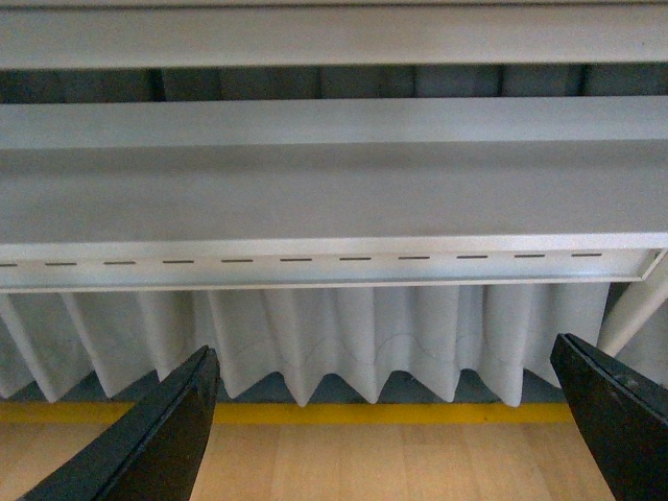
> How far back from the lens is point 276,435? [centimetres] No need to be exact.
81 centimetres from the camera.
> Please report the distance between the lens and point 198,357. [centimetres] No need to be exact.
Looks like 9 centimetres.
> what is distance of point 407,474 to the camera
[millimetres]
That's 734 millimetres.
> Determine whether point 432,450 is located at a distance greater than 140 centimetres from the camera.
No
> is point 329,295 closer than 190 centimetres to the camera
Yes
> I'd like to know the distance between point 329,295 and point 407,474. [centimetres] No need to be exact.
35 centimetres or so.
